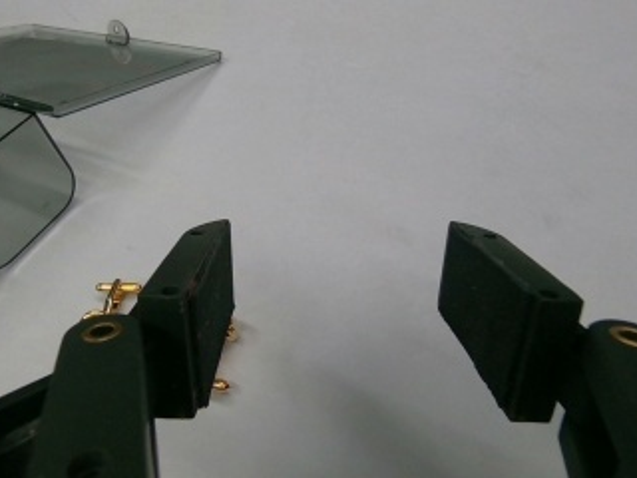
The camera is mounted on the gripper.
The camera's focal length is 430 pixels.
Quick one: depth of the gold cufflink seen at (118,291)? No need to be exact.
16 centimeters.
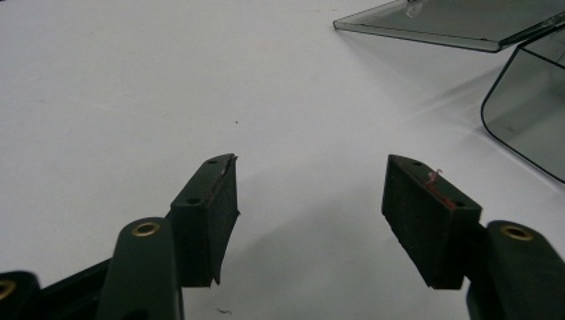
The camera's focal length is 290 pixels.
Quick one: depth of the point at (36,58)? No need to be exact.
21 centimeters.
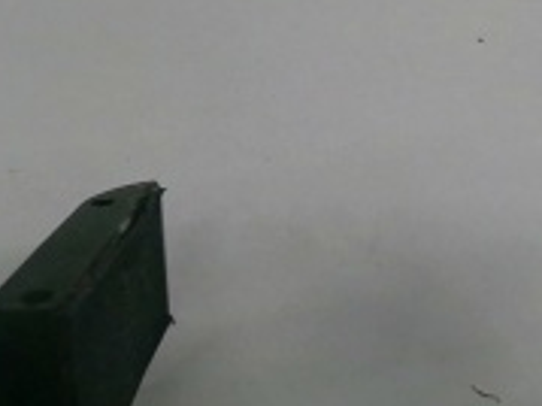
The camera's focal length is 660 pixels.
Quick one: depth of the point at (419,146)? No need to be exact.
15 centimeters.
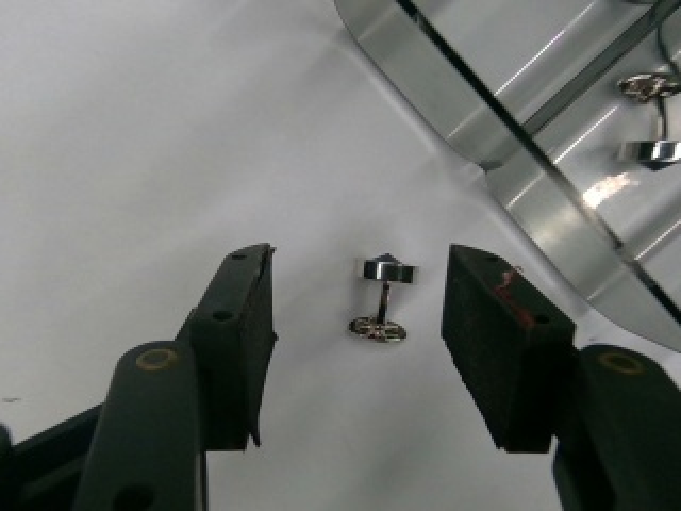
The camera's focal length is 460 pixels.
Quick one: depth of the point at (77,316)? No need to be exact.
14 centimeters.
